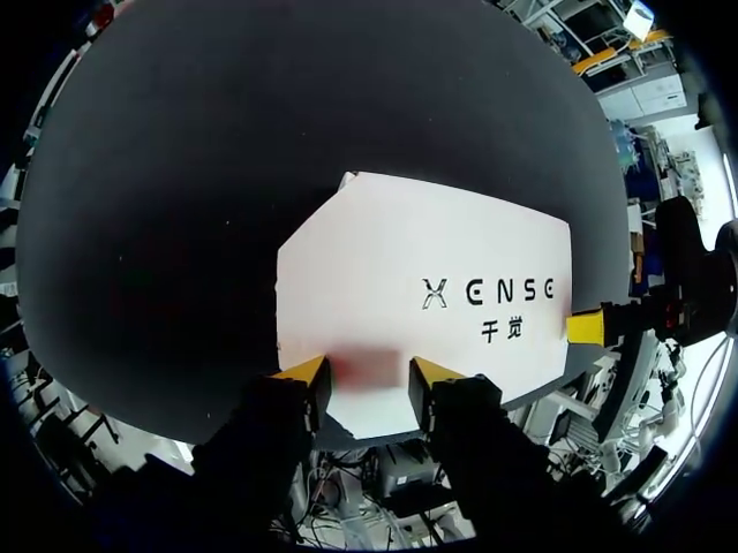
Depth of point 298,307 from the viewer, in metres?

Roughly 0.10 metres from the viewpoint.

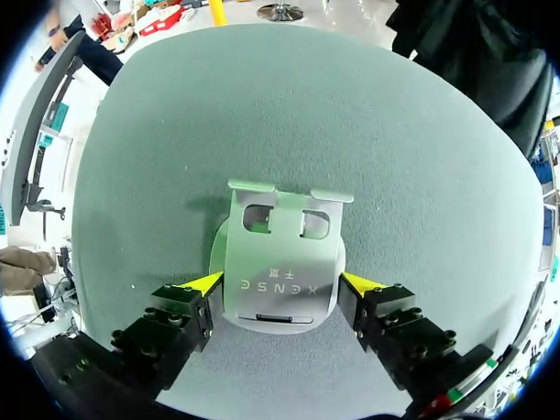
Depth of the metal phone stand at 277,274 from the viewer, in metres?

Roughly 0.10 metres from the viewpoint.

